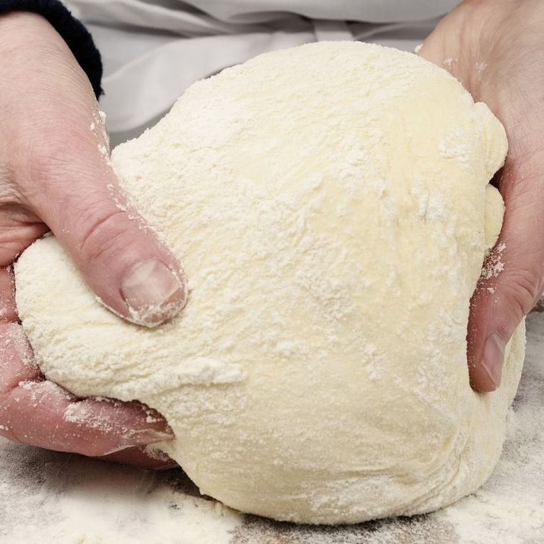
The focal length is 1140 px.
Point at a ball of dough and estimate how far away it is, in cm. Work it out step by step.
Pixel: (302, 287)
Edge pixels: (272, 517), (338, 42)
Apparent size = √((338 - 272)² + (517 - 42)²) = 480 px
Physical size ≈ 21.5 cm
Depth = focal length · physical size / apparent size = 1140 · 21.5 / 480 = 51.1 cm
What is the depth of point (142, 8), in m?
0.74
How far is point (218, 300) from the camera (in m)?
0.50
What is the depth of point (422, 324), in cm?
50.6
